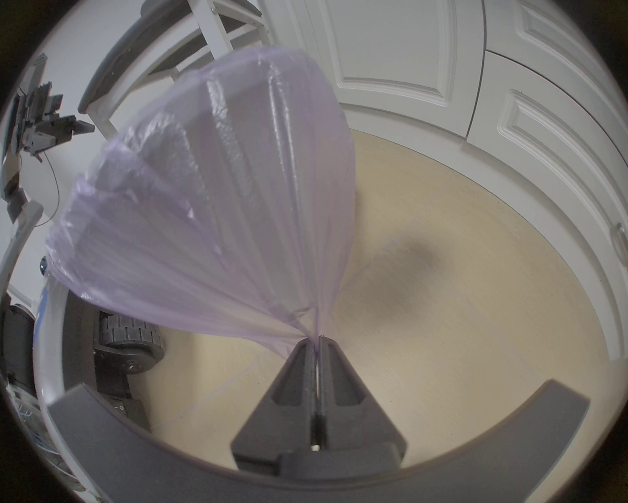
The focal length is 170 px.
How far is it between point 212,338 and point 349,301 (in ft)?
0.72

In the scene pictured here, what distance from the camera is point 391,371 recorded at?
0.541 ft

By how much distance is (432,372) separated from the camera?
148 millimetres

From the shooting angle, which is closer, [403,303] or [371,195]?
[403,303]

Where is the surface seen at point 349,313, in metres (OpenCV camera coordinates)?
(0.048, 0.081, 0.216)

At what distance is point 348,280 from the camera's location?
23.8cm

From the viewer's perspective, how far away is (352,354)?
0.619 feet

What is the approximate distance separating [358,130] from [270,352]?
574mm

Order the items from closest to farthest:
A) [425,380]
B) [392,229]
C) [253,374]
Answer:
[425,380] → [253,374] → [392,229]

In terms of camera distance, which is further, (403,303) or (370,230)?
(370,230)

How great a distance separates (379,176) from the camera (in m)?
0.31

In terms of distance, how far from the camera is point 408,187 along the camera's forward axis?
0.929ft

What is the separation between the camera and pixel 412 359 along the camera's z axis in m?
0.16

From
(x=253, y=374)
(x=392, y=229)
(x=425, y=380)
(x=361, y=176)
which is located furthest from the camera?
(x=361, y=176)

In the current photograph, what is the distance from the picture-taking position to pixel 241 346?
214 mm

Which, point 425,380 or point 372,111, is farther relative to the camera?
point 372,111

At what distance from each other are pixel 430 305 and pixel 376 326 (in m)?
0.08

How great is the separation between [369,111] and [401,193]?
26.4cm

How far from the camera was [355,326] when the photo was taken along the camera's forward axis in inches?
8.09

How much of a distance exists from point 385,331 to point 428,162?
358mm

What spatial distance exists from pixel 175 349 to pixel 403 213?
0.47 metres

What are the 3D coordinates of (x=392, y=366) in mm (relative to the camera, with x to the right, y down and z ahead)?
(94, 136, 167)

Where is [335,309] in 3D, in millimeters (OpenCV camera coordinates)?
(29, 78, 225)
